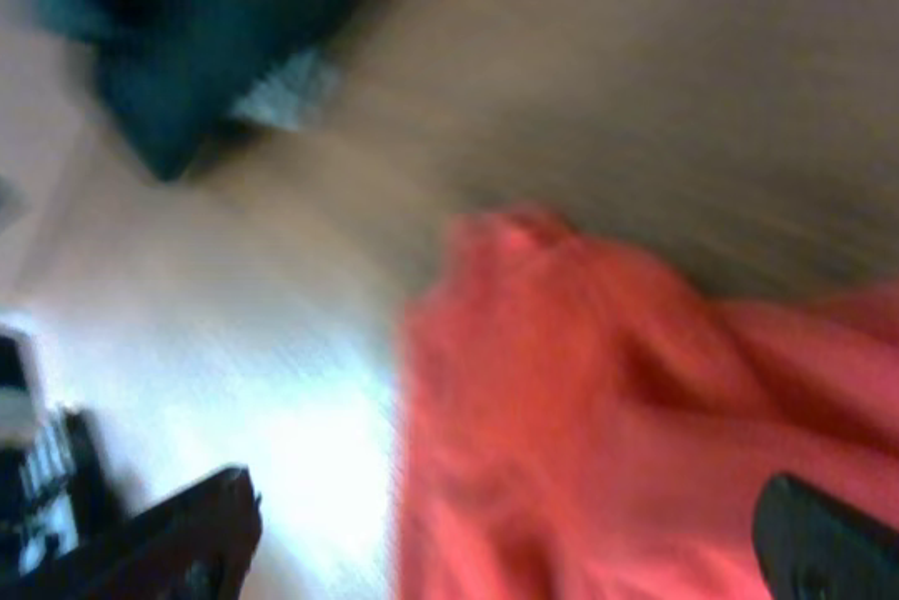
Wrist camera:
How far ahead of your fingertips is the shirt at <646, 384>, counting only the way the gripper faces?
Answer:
Depth-wise, along the approach, the shirt at <646, 384> lies in front of the fingers by 6.4 centimetres.
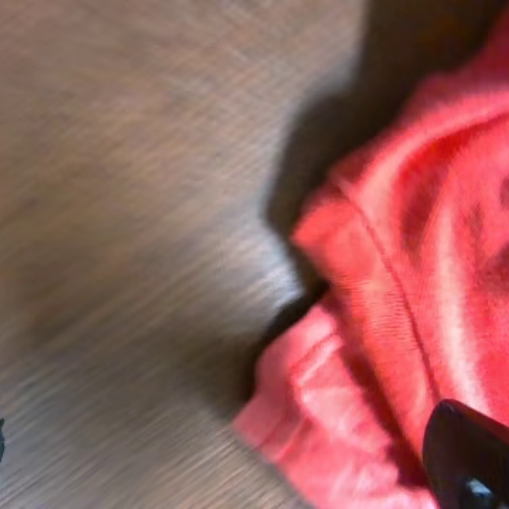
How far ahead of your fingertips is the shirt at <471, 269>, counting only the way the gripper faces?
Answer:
Depth-wise, along the approach, the shirt at <471, 269> lies in front of the fingers by 4.1 centimetres.
